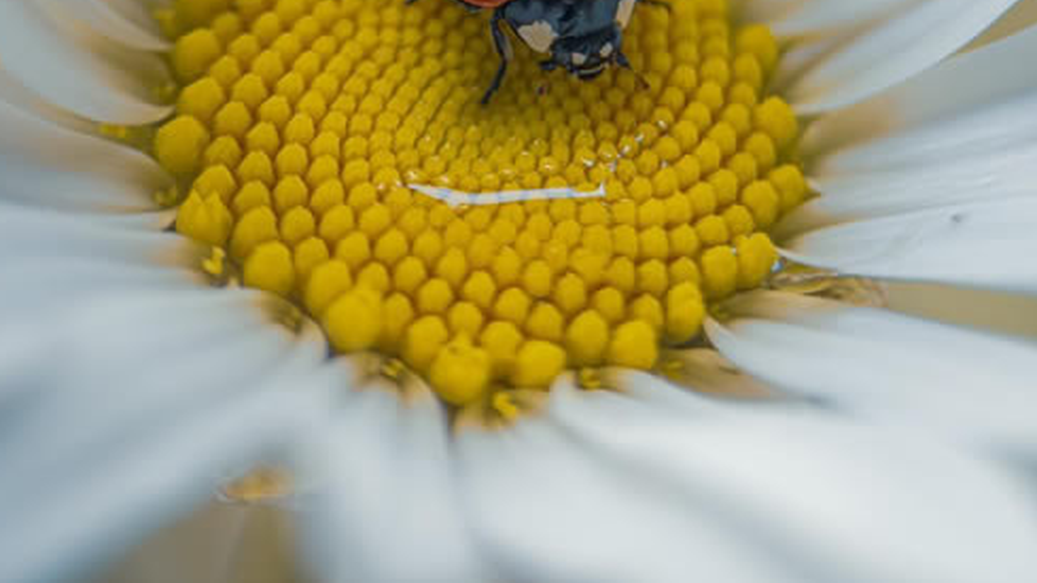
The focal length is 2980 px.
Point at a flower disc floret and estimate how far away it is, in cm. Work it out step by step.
Pixel: (459, 179)
Endpoints: (172, 71), (770, 242)
Span in the image = sqrt((770 - 172)**2 + (242 - 71)**2) = 622 px
Actual span ~ 1.5 cm
Distance = focal length * actual span / span in the image = 2980 * 1.5 / 622 = 7.2 cm
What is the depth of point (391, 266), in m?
0.068
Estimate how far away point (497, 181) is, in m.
0.072
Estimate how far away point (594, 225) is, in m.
0.071
